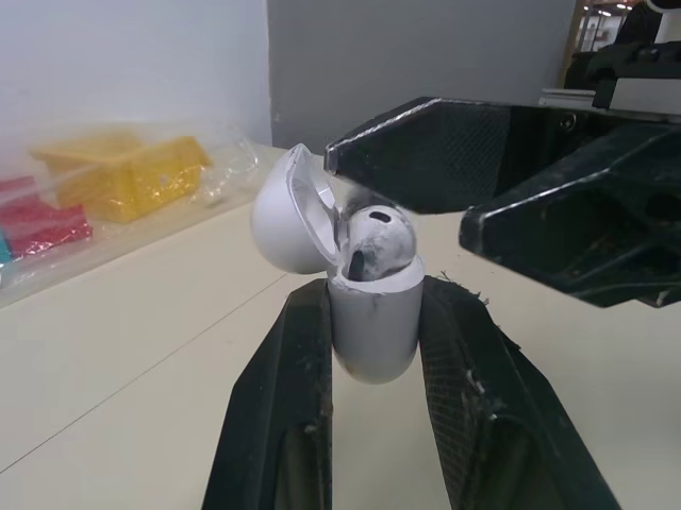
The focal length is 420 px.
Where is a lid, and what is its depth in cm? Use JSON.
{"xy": [294, 215], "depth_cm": 7.3}
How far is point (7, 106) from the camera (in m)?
0.501
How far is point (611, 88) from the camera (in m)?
0.102
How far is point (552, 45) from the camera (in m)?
0.625
